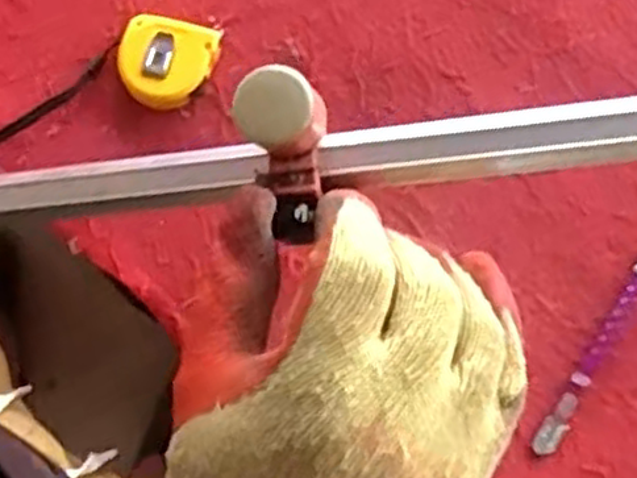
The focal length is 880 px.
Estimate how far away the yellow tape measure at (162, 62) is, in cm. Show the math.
Edges: (115, 59), (219, 59)
Real size ≈ 7.8 cm
Apparent size = 219 - 115 = 104 px
Depth = focal length * real size / apparent size = 880 * 7.8 / 104 = 66.0 cm
